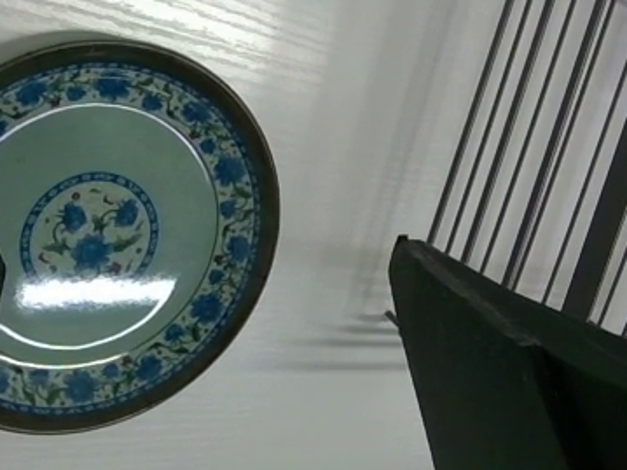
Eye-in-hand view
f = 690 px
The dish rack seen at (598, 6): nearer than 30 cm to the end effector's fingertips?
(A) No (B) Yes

B

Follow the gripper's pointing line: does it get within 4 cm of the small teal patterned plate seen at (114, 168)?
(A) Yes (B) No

B

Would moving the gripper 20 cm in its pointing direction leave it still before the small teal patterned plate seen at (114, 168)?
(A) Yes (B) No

B

